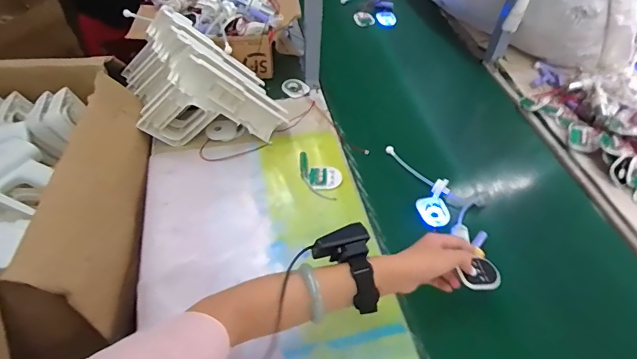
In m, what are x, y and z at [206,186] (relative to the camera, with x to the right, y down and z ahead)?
(-0.197, 0.012, 0.728)

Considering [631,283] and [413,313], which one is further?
[413,313]

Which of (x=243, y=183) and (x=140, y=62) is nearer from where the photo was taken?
(x=243, y=183)

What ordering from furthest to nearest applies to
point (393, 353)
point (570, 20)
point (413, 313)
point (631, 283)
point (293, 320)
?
point (570, 20), point (413, 313), point (631, 283), point (393, 353), point (293, 320)

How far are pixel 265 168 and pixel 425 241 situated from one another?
338 millimetres

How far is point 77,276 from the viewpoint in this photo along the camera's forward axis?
1.739 ft

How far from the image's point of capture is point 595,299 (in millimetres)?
656

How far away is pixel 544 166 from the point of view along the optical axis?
112.9cm

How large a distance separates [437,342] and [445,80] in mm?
766

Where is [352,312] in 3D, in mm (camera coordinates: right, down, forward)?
(47, 185, 579)

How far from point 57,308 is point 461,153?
41.47 inches

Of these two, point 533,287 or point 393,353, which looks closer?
point 393,353

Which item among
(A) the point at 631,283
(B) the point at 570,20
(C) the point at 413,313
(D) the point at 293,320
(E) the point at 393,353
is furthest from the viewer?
(B) the point at 570,20

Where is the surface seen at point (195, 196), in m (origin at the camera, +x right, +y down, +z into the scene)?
(-0.212, 0.029, 0.715)

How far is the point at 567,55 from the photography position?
37.67 inches

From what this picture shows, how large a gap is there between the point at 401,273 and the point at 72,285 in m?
0.409

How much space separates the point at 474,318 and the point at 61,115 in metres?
0.820

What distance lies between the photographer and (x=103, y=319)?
566 mm

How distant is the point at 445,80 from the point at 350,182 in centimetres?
64.4

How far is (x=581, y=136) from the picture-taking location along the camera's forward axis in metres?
0.811

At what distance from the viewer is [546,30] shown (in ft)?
3.074

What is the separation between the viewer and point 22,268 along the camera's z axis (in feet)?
1.577

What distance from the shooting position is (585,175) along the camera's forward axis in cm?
77.8
